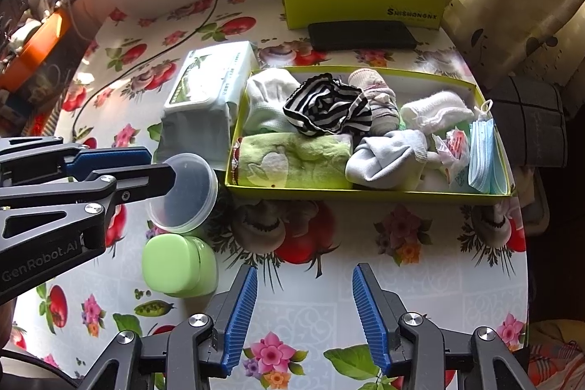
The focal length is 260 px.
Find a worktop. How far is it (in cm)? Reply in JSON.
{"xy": [336, 255], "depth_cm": 22.8}
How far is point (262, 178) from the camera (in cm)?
22.6
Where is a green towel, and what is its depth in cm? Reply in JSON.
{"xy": [300, 164], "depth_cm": 22.8}
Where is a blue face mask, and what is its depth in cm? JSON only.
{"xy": [485, 154], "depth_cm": 19.9}
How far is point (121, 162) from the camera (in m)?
0.129
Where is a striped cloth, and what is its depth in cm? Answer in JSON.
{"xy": [324, 104], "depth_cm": 22.9}
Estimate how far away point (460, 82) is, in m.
0.247
